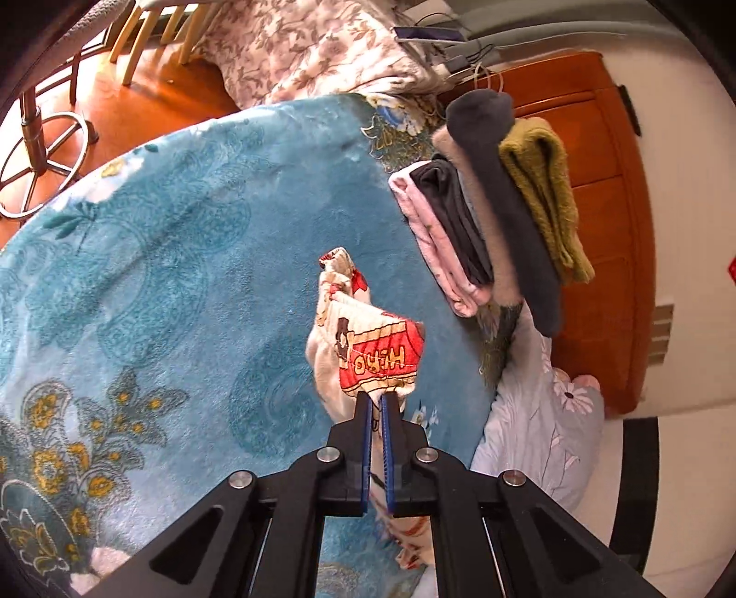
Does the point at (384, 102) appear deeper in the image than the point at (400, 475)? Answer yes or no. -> Yes.
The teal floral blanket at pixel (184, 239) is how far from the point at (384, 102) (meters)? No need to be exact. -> 0.24 m.
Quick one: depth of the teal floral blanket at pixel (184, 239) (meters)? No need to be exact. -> 0.13 m.
